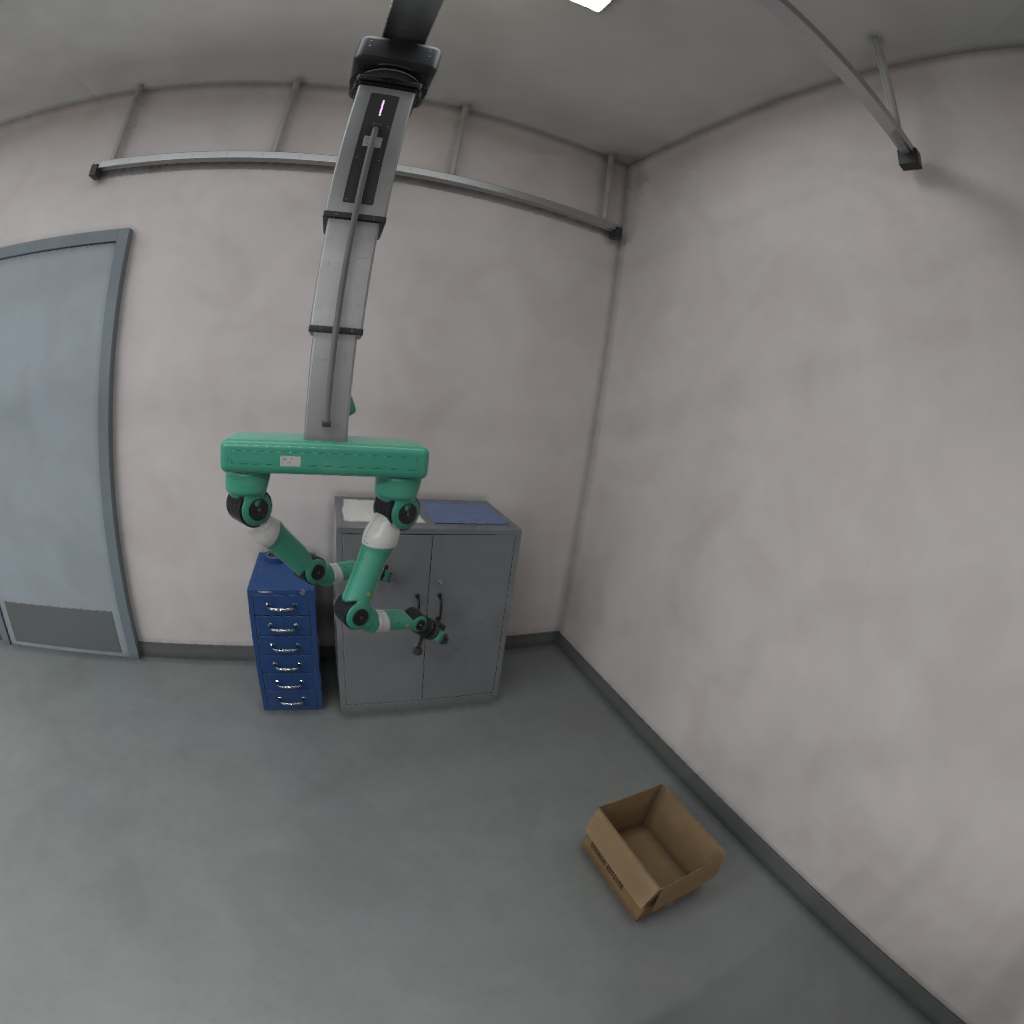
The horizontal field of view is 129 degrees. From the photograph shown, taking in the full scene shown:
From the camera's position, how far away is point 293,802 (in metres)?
1.287

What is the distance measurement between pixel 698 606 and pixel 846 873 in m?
1.209

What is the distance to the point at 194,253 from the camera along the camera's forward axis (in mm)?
1418

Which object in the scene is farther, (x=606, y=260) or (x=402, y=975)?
(x=606, y=260)

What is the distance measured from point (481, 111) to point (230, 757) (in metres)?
3.120

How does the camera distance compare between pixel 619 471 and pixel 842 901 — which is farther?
pixel 619 471

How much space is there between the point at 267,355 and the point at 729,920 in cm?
280.1

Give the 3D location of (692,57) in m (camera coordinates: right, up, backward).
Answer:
(0.671, 1.690, -0.989)

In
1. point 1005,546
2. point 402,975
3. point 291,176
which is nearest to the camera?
point 1005,546

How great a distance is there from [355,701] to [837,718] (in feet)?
6.159

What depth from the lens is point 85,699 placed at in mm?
1330

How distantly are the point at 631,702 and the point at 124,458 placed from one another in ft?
8.758

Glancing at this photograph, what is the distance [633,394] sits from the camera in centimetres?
210.9

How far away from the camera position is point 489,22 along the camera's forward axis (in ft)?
3.182

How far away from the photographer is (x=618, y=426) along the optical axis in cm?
222.4

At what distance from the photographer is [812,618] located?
3.969ft

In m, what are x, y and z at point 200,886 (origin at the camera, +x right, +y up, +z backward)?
(-0.959, -1.152, -0.824)

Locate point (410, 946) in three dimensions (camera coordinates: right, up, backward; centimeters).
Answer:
(-28.9, -123.8, -85.5)

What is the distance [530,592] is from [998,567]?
2.225m

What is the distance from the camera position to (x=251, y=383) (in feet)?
5.598

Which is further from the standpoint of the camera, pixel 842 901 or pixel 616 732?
pixel 616 732

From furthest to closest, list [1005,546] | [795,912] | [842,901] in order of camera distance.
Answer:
[795,912], [842,901], [1005,546]

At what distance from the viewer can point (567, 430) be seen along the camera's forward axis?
2.358 meters
